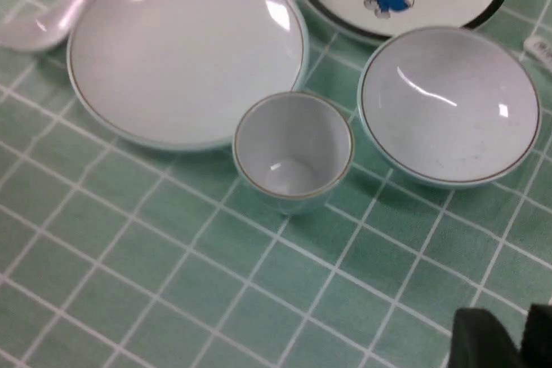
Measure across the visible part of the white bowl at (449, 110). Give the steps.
Real size ≈ 12.9 cm
Edges: (359, 107), (539, 107)
Size in the image = 539 - 359 = 180 px
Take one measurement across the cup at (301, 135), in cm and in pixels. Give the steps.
Real size ≈ 7.5 cm
Edges: (258, 196), (326, 101)
Size in the image = √((326 - 258)² + (196 - 101)²) = 117 px
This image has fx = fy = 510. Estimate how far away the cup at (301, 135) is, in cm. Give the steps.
Distance = focal length · real size / size in the image = 510 · 7.5 / 117 = 32.7 cm
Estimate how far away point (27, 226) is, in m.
0.36
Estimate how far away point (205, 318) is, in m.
0.35
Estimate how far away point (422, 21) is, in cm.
43.1
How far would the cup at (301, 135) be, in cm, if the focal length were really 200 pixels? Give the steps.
Distance = focal length · real size / size in the image = 200 · 7.5 / 117 = 12.8 cm
